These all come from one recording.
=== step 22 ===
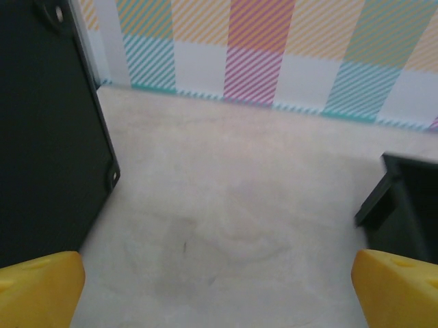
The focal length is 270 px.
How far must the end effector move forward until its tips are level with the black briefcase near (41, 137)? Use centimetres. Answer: 9.9cm
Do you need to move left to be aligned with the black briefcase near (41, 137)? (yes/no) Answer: Yes
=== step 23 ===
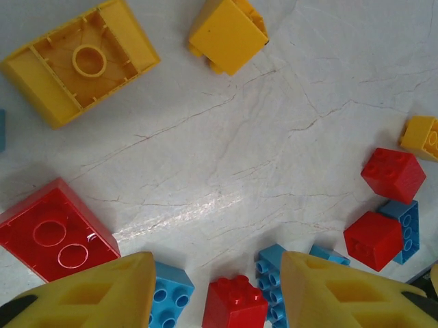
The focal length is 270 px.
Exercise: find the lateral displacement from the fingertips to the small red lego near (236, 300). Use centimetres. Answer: Right 1.3cm
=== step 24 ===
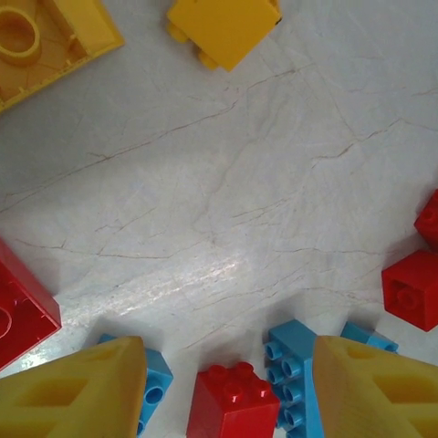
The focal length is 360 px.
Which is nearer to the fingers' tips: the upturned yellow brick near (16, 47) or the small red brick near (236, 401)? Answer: The small red brick
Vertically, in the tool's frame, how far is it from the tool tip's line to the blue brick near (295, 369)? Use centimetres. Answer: Down 7.1cm
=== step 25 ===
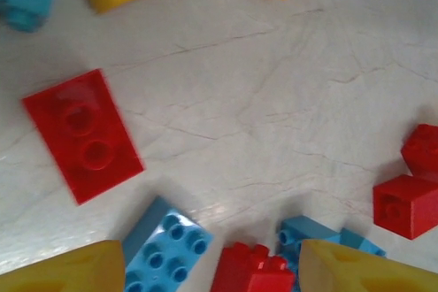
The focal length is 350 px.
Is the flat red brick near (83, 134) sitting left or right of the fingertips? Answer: Left
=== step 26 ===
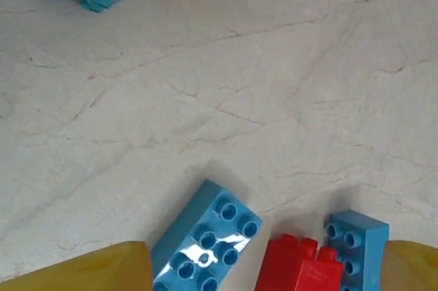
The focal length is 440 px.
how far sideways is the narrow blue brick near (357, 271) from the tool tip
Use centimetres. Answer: Right 5.4cm
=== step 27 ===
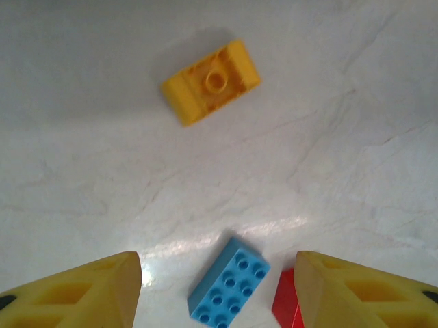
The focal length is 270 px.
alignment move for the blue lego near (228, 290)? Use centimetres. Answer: Right 0.9cm, then down 9.6cm
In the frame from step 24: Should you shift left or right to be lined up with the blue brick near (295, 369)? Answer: Right
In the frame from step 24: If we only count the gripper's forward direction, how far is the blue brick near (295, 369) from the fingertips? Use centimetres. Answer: 5.8cm
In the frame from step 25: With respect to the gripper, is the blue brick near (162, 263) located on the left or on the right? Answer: Left
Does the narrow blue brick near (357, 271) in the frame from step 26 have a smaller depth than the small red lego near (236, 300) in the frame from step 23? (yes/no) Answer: No
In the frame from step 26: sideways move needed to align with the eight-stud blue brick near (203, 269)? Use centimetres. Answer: Left 2.8cm
